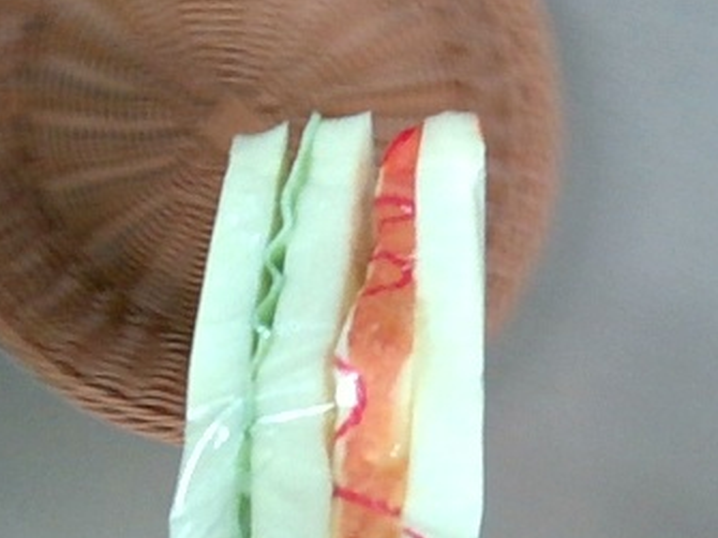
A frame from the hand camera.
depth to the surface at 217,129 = 40.7 cm
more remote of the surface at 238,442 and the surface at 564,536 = the surface at 564,536
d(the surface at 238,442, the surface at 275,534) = 1.4 cm
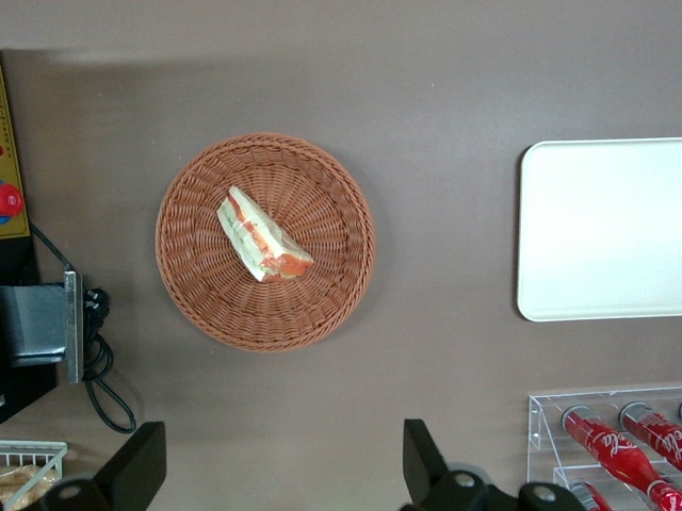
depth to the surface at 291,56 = 57.4 cm
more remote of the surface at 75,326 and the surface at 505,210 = the surface at 505,210
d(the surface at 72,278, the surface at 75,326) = 5.8 cm
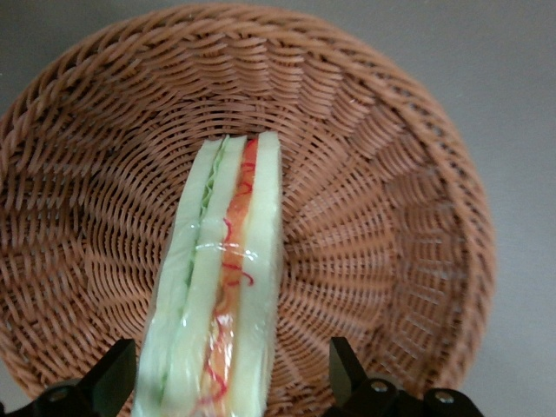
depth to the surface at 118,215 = 22.9 cm
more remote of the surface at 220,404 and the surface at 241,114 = the surface at 241,114
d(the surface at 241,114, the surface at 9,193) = 13.8 cm
